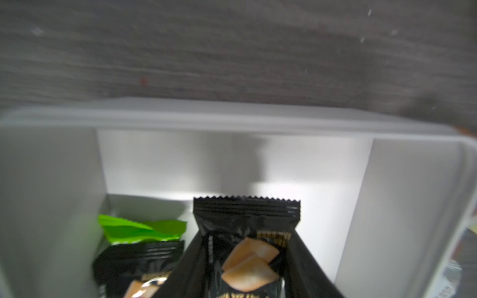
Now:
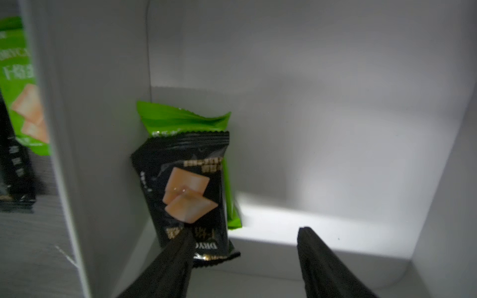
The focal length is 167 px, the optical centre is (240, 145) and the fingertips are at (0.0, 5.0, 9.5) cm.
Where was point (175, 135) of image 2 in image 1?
[136, 244]
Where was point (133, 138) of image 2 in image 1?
[95, 249]
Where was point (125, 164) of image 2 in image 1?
[87, 275]
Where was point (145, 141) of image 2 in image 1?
[107, 247]
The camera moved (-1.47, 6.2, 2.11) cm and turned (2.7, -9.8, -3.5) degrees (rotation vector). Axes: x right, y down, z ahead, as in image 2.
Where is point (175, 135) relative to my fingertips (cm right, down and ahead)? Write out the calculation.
Match in image 1: (136, 244)
Lens distortion: small
With the camera's turn undone = (136, 244) rotated by (-2.7, 9.8, 3.5) degrees = (164, 240)
Parallax in y = 240 - 135 = 105 px
Pixels from centre = 240 - 145 = 95 px
Depth = (focal length · move down - pixels from centre · move ahead) / parallax = (167 · 6.2 - 95 · 2.11) / 105 = (1035.4 - 200.45) / 105 = 834.95 / 105 = 8.0 cm
Right of the camera = (x - centre x) · depth / focal length = (175 - 240) · 8.0 / 167 = -3.1 cm
Down from the camera = (y - centre y) · depth / focal length = (135 - 145) · 8.0 / 167 = -0.5 cm
From the fingertips = (right, down, depth) - fingertips = (-3.1, -0.5, 8.0) - (0.0, 5.0, 9.5) = (-3.1, -5.5, -1.5) cm
Between the fingers? no
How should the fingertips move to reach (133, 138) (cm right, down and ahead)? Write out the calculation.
Match in image 1: (95, 249)
Lens distortion: small
With the camera's turn undone = (95, 249) rotated by (-2.7, 9.8, 3.5) degrees = (131, 239)
Parallax in y = 239 - 138 = 101 px
Pixels from centre = 239 - 145 = 94 px
Depth = (focal length · move down - pixels from centre · move ahead) / parallax = (167 · 6.2 - 94 · 2.11) / 101 = (1035.4 - 198.34) / 101 = 837.06 / 101 = 8.3 cm
Right of the camera = (x - centre x) · depth / focal length = (133 - 240) · 8.3 / 167 = -5.3 cm
Down from the camera = (y - centre y) · depth / focal length = (138 - 145) · 8.3 / 167 = -0.3 cm
From the fingertips = (right, down, depth) - fingertips = (-5.3, -0.3, 8.3) - (0.0, 5.0, 9.5) = (-5.3, -5.3, -1.2) cm
Between the fingers? no
